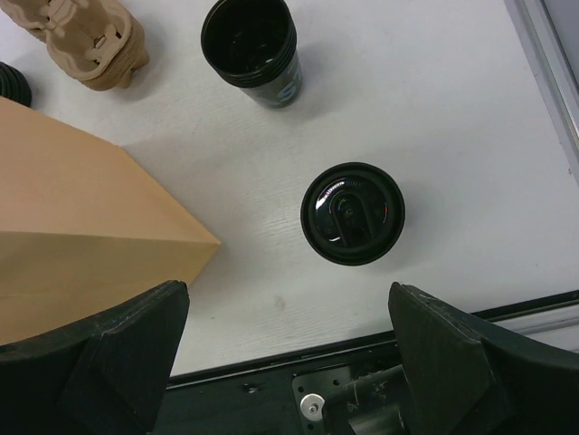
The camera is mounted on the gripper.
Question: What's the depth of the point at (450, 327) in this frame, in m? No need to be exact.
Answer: It's roughly 0.08 m from the lens.

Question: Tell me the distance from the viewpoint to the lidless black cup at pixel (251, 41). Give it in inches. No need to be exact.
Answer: The camera is 15 in from the lidless black cup at pixel (251, 41).

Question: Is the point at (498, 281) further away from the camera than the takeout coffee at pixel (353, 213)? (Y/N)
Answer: Y.

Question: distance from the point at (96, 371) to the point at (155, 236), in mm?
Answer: Around 254 mm.

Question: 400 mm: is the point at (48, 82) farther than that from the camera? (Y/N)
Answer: Y.

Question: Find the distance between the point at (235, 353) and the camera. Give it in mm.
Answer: 428 mm from the camera.

